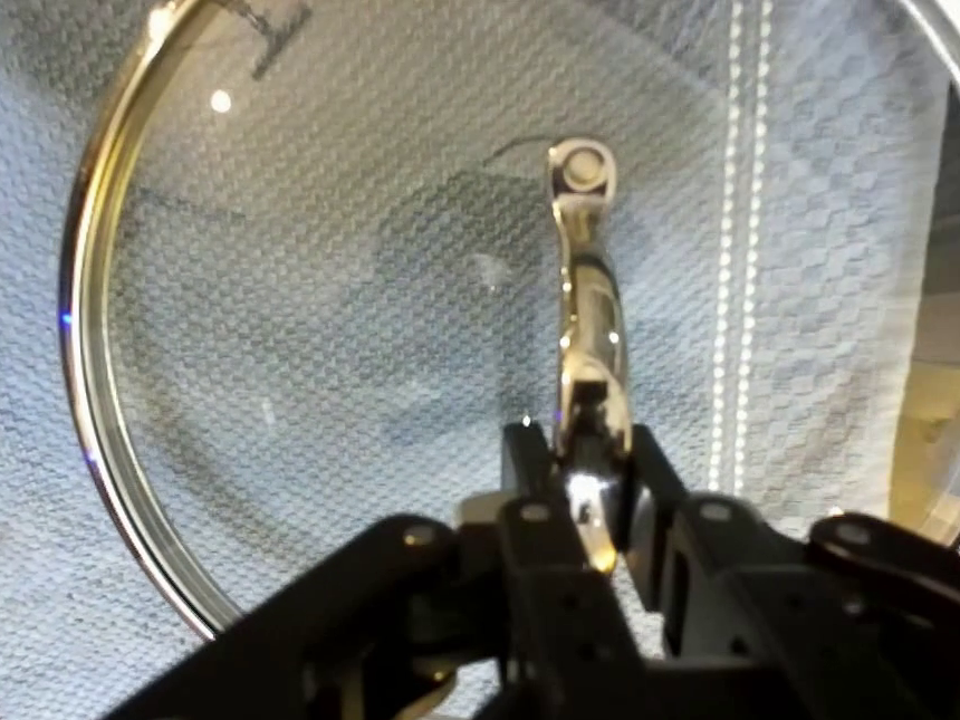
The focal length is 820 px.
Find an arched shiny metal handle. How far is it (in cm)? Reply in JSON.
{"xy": [592, 386], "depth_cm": 16.3}
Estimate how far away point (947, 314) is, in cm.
27.8
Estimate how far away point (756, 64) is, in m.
0.244
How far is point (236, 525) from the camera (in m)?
0.291
